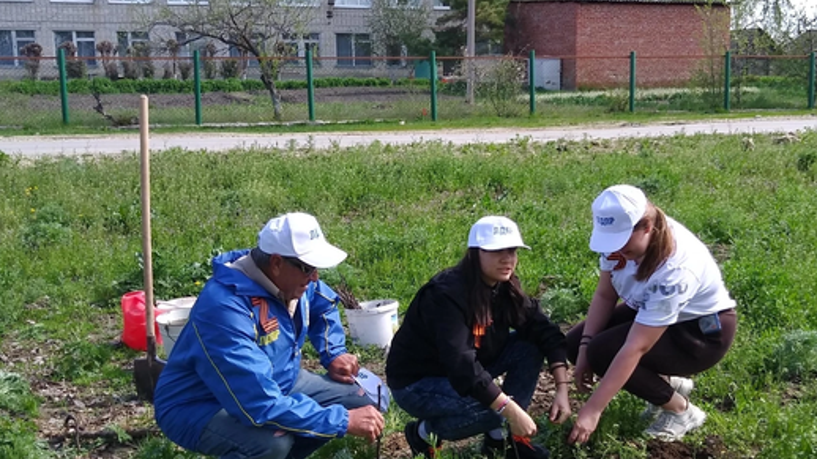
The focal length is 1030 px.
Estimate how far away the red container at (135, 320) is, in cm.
652.0
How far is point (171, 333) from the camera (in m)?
6.125
